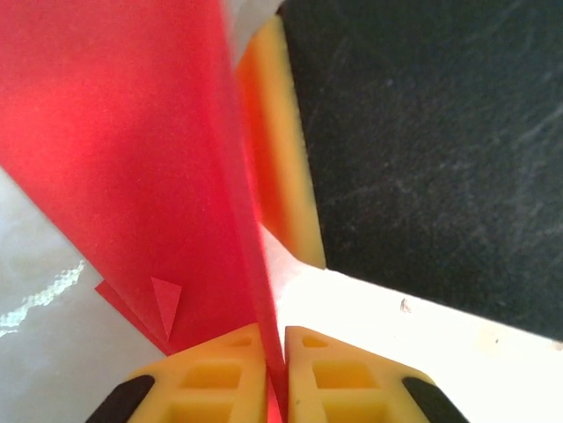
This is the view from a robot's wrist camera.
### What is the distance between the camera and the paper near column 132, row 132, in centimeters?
Roughly 8.9 cm.

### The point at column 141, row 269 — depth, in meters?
Roughly 0.091 m.

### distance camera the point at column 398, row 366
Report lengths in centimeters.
Roughly 6.7 cm.

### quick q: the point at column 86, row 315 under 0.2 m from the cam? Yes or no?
Yes.

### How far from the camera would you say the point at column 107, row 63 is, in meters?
Roughly 0.086 m.

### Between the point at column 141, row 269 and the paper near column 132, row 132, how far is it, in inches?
Roughly 1.4 in.

